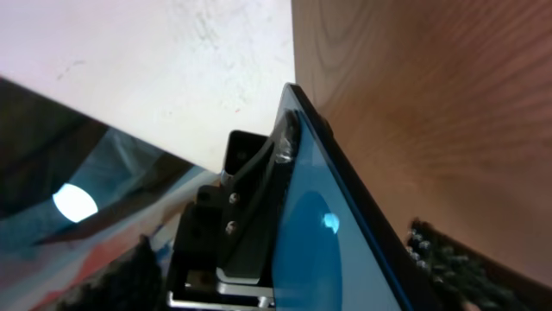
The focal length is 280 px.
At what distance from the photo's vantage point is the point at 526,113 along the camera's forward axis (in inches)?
8.09

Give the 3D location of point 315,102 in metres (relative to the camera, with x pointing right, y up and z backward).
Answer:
(0.101, 0.126, -0.681)

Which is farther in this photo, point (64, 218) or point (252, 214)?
point (64, 218)

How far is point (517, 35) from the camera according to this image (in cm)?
17.9

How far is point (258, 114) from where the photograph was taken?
2.501ft

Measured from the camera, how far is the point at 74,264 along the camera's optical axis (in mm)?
1153

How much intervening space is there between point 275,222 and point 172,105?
43.6 cm

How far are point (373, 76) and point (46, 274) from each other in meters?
1.485

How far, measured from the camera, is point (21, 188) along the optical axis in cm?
107.2

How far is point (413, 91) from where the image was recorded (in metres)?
0.310

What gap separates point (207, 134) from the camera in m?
0.693

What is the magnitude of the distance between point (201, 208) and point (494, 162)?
27.4cm

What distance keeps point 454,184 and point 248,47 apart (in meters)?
0.378

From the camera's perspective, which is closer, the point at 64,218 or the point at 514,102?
the point at 514,102

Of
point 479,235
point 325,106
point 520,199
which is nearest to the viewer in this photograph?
point 520,199

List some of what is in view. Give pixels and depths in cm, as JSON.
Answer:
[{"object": "glowing phone", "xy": [323, 250], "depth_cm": 9.3}]

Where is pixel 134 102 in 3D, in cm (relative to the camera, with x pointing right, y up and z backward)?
(-22.2, 8.3, -44.3)

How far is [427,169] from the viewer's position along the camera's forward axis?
1.280ft
